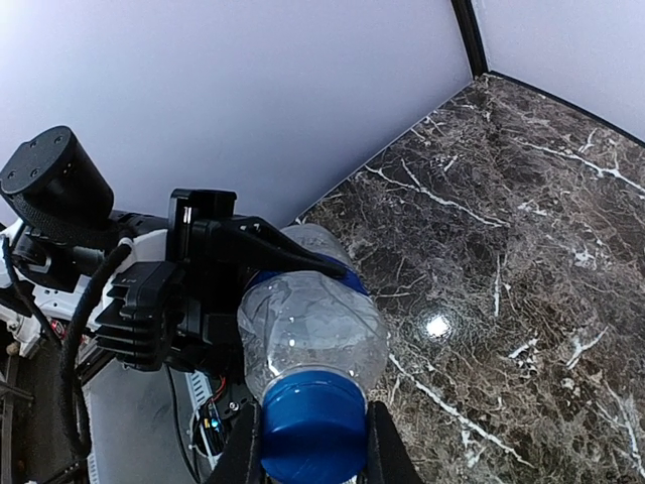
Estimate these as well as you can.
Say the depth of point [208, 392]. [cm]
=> 50.8 centimetres, roughly.
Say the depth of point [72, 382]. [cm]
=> 9.6 centimetres, roughly.
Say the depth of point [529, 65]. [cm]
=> 51.9 centimetres, roughly.
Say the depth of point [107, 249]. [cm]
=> 19.8 centimetres, roughly.
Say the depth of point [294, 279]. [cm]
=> 15.7 centimetres, roughly.
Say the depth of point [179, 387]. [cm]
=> 54.4 centimetres, roughly.
